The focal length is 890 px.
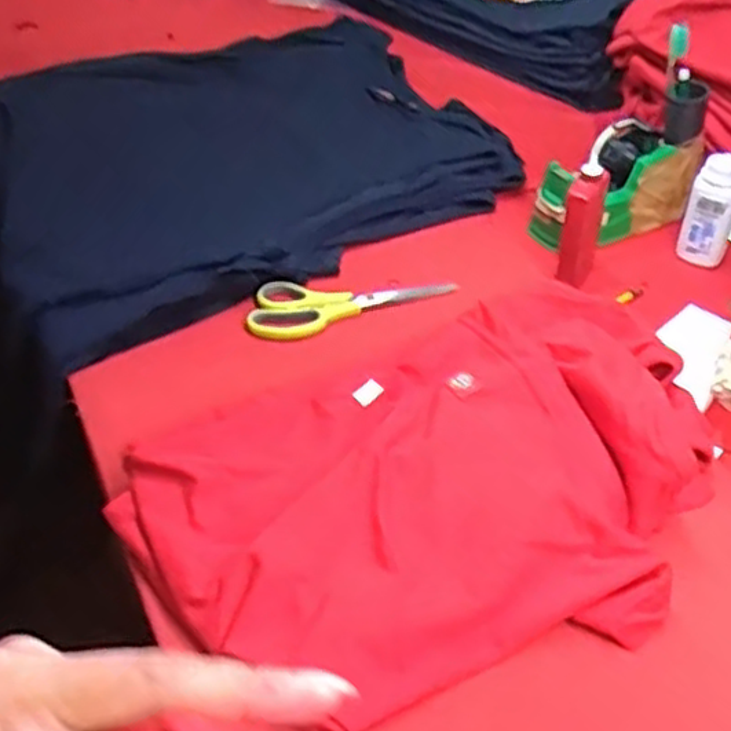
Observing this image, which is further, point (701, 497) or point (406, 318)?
point (406, 318)

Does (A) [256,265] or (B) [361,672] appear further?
(A) [256,265]

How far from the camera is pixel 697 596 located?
55.9 cm

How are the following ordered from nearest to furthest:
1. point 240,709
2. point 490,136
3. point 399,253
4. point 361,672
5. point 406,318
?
1. point 240,709
2. point 361,672
3. point 406,318
4. point 399,253
5. point 490,136

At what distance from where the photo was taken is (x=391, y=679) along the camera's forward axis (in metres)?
0.509

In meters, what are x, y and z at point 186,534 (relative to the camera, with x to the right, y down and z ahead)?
(-0.117, 0.111, 0.583)

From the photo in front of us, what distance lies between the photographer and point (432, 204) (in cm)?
90.9

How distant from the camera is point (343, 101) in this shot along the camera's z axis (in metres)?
1.023

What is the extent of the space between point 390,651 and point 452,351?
0.854 ft

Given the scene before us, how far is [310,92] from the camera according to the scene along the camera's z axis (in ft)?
3.403

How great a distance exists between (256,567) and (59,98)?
66.8cm

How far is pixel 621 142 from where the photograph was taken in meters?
0.865

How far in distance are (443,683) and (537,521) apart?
117 millimetres

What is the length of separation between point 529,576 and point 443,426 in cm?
12.8

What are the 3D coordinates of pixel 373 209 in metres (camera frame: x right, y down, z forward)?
(0.008, -0.153, 0.885)

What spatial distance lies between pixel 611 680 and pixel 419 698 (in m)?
0.119

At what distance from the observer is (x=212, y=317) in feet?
2.543

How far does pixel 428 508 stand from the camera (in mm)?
567

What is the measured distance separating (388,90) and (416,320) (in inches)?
16.01

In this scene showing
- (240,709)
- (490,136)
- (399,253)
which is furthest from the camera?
(490,136)

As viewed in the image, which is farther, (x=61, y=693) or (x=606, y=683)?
(x=606, y=683)

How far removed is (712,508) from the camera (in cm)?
61.5

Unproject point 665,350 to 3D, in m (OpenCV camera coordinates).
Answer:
(0.230, -0.012, 0.674)
